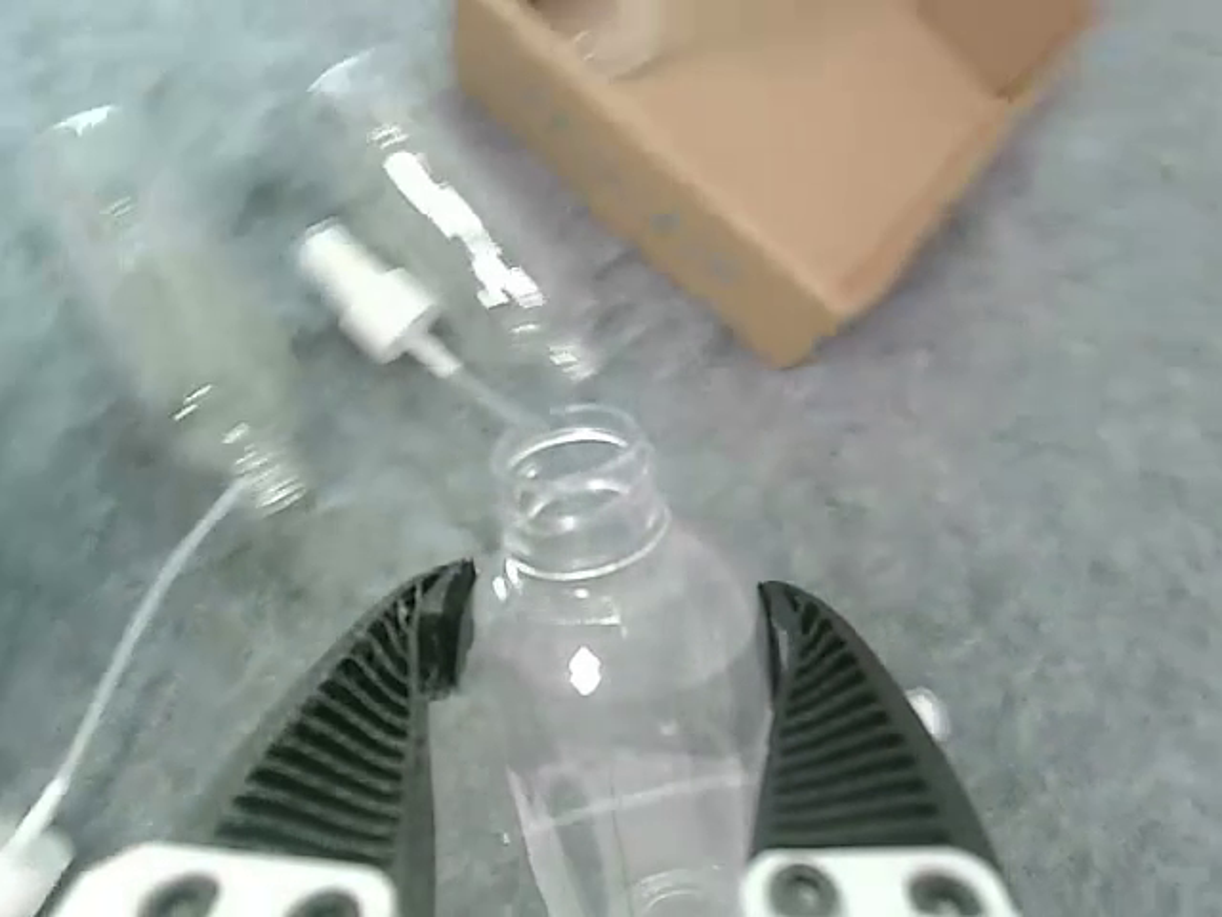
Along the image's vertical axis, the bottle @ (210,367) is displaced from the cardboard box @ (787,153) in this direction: down.
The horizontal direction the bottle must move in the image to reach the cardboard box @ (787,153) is right.
